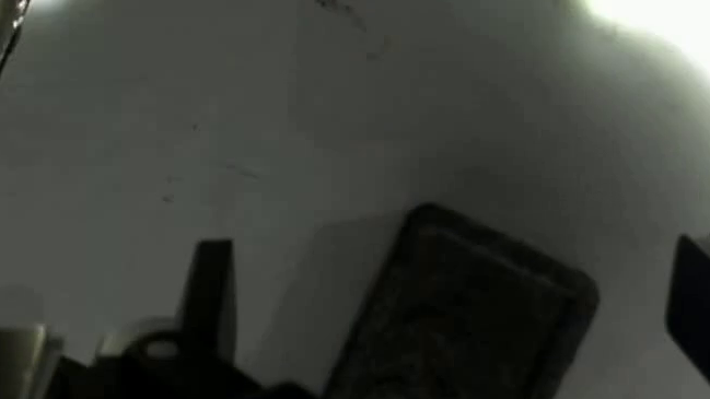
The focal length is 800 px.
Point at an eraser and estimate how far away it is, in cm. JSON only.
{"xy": [456, 326], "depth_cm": 19.5}
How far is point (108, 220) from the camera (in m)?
0.244
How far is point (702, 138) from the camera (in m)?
0.216
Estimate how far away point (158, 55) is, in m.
0.250
